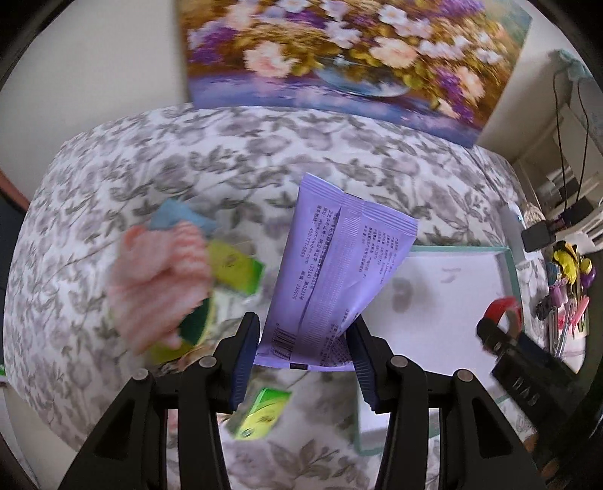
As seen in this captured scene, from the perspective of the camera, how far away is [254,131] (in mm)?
327

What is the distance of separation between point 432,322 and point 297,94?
0.412 m

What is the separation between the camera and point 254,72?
0.292 meters

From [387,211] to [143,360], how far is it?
290 millimetres

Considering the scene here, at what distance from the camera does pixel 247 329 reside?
0.323 ft

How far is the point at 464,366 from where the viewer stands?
0.227 meters

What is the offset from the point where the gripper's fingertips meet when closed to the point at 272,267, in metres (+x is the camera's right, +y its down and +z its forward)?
(-0.031, -0.026, 0.128)

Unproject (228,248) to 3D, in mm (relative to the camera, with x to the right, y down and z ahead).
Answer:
(-75, -11, 232)

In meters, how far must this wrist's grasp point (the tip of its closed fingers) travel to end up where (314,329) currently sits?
0.033

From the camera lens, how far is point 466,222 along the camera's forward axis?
0.990 feet

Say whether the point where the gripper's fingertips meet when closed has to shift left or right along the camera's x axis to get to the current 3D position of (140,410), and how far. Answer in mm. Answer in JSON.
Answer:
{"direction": "left", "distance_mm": 48}

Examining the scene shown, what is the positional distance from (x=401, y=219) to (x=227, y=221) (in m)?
0.227

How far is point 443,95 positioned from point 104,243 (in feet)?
2.017

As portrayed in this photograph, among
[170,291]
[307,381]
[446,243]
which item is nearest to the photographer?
[170,291]

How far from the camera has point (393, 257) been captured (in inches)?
3.76

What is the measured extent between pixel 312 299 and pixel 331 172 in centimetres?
24.1

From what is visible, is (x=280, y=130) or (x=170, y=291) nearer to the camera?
(x=170, y=291)

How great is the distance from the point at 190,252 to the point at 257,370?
0.138 meters

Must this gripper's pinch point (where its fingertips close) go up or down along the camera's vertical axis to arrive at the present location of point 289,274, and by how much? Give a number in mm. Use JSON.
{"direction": "up", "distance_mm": 28}

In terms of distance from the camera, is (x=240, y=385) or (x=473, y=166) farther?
(x=473, y=166)

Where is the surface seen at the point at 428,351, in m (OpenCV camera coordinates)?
(0.156, 0.112, 0.234)

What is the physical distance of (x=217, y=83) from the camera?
0.303 metres

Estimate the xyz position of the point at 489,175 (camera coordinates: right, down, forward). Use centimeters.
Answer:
(40.9, -18.0, 35.1)

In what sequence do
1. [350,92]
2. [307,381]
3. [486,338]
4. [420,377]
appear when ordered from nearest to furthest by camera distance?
1. [420,377]
2. [486,338]
3. [307,381]
4. [350,92]

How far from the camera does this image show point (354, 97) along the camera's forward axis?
0.326 m

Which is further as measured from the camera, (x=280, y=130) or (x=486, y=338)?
(x=280, y=130)

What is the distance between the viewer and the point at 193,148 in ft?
1.022
